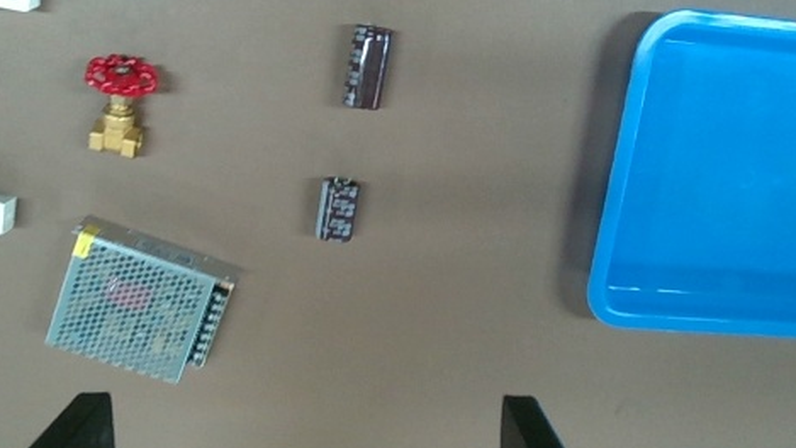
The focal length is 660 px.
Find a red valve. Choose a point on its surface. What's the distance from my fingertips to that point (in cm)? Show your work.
Where the fingertips would meet: pixel (306, 430), depth ≈ 16.4 cm
Red valve: pixel (117, 73), depth ≈ 47.4 cm
Forward = object depth - fingertip depth = 47.4 - 16.4 = 31.0 cm
Right of the fingertips ≈ -15.6 cm
Down from the fingertips ≈ -14.0 cm
Straight-line distance = sqrt(forward^2 + right^2 + down^2) = sqrt(31.0^2 + (-15.6)^2 + (-14.0)^2) = 37.4 cm
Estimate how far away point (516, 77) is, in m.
0.528
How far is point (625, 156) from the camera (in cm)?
51.5
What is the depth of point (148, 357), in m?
0.536
